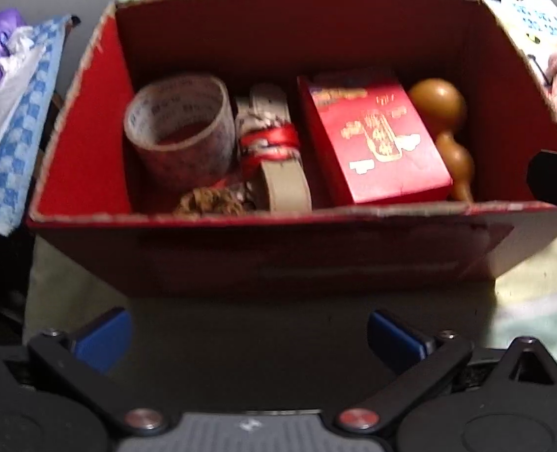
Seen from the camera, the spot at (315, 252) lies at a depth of 177 millimetres.
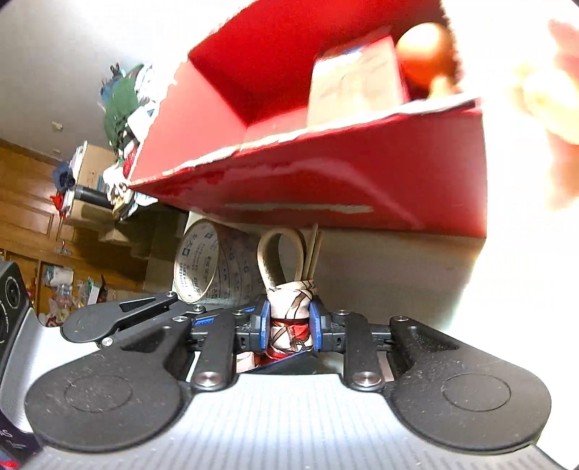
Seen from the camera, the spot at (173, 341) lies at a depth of 72 millimetres.
